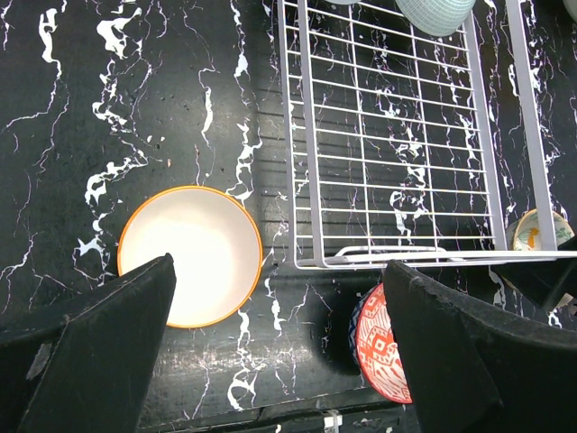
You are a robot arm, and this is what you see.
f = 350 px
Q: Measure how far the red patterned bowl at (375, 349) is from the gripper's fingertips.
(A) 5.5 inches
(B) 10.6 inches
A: B
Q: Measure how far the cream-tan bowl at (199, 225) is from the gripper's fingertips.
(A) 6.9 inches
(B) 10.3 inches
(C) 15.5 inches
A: A
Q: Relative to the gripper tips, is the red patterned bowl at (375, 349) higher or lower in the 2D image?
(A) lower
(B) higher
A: A
